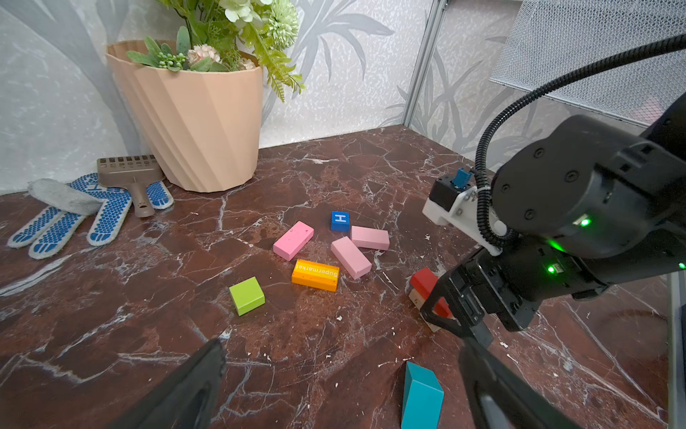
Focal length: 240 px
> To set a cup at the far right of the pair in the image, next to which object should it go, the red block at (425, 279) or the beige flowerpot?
The red block
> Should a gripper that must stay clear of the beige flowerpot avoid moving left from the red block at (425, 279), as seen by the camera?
Yes
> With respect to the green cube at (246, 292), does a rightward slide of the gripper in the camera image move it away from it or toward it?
Away from it
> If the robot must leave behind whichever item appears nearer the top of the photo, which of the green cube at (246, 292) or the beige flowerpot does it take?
The green cube
